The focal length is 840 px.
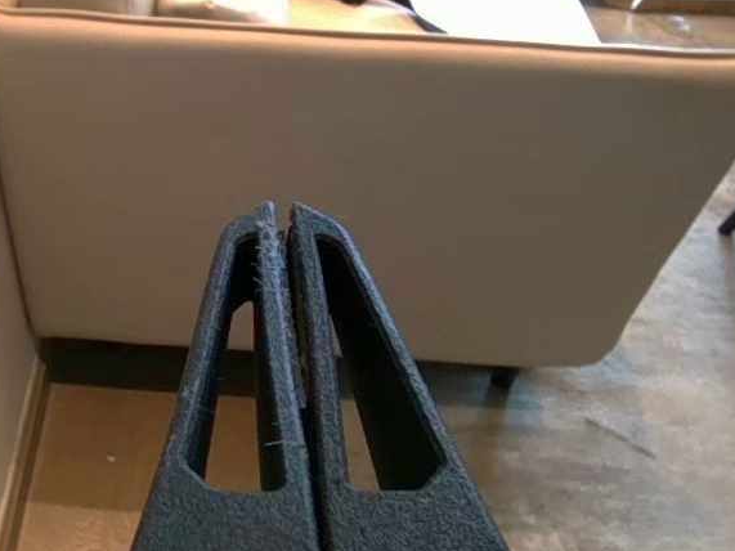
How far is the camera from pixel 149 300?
1.12 metres

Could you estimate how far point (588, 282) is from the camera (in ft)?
3.84

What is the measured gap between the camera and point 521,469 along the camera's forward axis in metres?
1.36

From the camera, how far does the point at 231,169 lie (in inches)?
37.87

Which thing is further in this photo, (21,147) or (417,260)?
(417,260)

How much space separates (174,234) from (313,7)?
0.53 meters

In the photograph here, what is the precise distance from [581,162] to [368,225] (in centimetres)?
24.9

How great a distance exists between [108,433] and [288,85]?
2.169ft

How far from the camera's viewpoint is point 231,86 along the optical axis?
0.88 m

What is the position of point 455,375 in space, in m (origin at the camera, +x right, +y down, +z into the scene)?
(0.137, 0.167, 1.455)

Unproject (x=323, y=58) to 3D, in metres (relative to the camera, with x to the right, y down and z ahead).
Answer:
(-0.048, -0.221, 0.868)

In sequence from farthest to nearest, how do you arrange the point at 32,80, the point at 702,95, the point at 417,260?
1. the point at 417,260
2. the point at 702,95
3. the point at 32,80

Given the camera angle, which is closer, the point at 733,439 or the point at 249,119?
the point at 249,119

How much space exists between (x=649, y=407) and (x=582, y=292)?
1.312ft

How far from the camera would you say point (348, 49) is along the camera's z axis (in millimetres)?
870

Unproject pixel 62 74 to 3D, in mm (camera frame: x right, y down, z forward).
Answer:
(-319, -212, 841)

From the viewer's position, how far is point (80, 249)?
1038mm

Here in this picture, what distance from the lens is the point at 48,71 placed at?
837 millimetres

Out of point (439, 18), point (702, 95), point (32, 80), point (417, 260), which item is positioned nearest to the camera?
point (32, 80)

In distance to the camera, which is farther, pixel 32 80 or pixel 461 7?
pixel 461 7

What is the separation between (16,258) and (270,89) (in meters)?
0.44

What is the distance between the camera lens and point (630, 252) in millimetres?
1132

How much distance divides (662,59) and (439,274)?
363 mm
